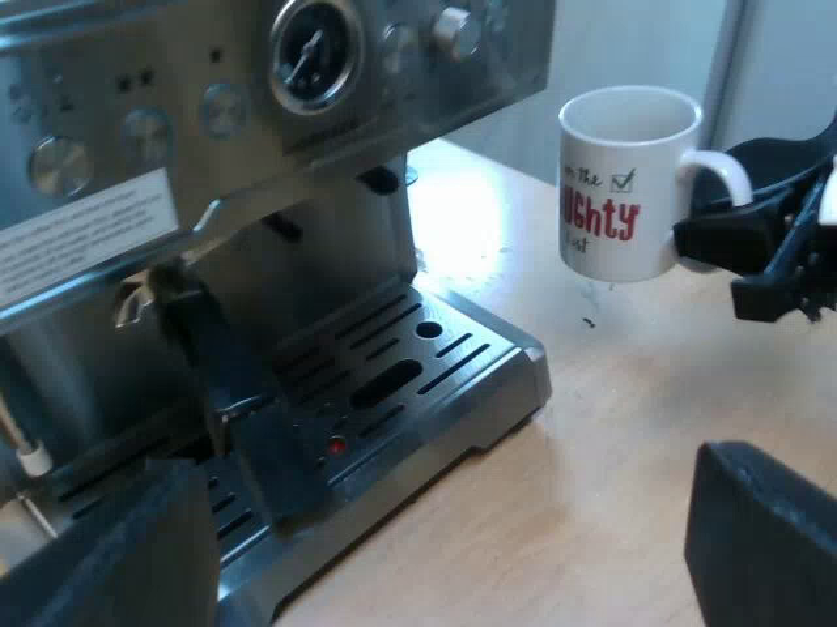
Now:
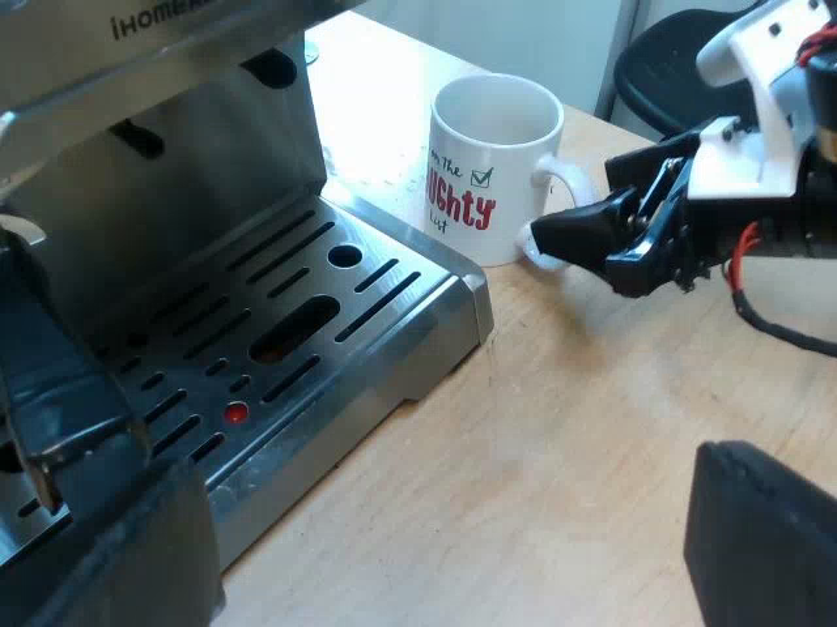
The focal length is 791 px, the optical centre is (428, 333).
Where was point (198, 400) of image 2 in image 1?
[309, 433]
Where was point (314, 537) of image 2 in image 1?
[392, 555]
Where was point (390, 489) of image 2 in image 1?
[457, 522]
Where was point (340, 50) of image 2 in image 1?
[436, 171]
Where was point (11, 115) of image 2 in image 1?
[216, 202]
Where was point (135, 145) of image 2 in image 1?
[283, 232]
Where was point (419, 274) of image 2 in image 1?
[488, 346]
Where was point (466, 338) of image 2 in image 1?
[527, 400]
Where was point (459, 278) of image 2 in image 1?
[522, 350]
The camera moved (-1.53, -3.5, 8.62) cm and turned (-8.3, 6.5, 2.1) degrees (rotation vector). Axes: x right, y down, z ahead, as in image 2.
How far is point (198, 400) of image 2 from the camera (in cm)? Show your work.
In image 1: (309, 433)
Lens distortion: small
Without the rotation = (309, 433) rotated by (8.3, -6.5, -2.1) degrees = (218, 325)
Disparity in y = 325 - 400 = -75 px
Pixels from centre = 325 - 333 = -8 px
Depth = (focal length * move down - pixels from centre * move ahead) / disparity = (791 * (-3.5) - (-8) * 8.62) / (-75) = (-2768.5 - (-68.96)) / (-75) = -2699.54 / (-75) = 36.0 cm
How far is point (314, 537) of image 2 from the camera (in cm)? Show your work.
In image 1: (392, 555)
Lens distortion: small
Without the rotation = (392, 555) rotated by (8.3, -6.5, -2.1) degrees = (309, 440)
Disparity in y = 440 - 537 = -97 px
Pixels from centre = 440 - 333 = 107 px
Depth = (focal length * move down - pixels from centre * move ahead) / disparity = (791 * (-3.5) - 107 * 8.62) / (-97) = (-2768.5 - 922.34) / (-97) = -3690.84 / (-97) = 38.0 cm
